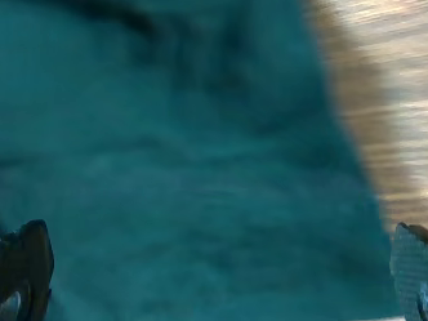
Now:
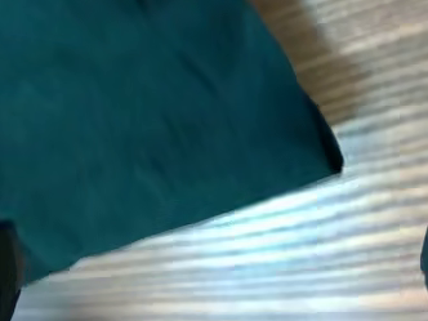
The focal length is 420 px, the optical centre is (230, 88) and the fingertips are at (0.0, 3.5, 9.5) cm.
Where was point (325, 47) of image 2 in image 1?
[414, 185]
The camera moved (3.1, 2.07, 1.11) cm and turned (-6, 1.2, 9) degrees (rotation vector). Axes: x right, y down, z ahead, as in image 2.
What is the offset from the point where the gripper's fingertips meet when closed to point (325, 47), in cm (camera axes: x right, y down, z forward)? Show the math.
Match in image 1: (414, 185)
Lens distortion: small
With the camera's turn undone = (414, 185) rotated by (6, -1.2, -9) degrees = (410, 111)
Parallax in x = 410 - 325 = 85 px
Pixels from centre = 410 - 230 = 180 px
Depth = (focal length * move right - pixels from centre * move ahead) / parallax = (420 * 3.1 - 180 * 1.11) / 85 = (1302 - 199.8) / 85 = 1102.2 / 85 = 13.0 cm
Right of the camera = (x - centre x) * depth / focal length = (325 - 230) * 13.0 / 420 = 2.9 cm
Down from the camera = (y - centre y) * depth / focal length = (47 - 88) * 13.0 / 420 = -1.3 cm
Offset = (right, down, depth) - fingertips = (2.9, -1.3, 13.0) - (0.0, 3.5, 9.5) = (2.9, -4.8, 3.5) cm
Would the fingertips close on that exact spot? no
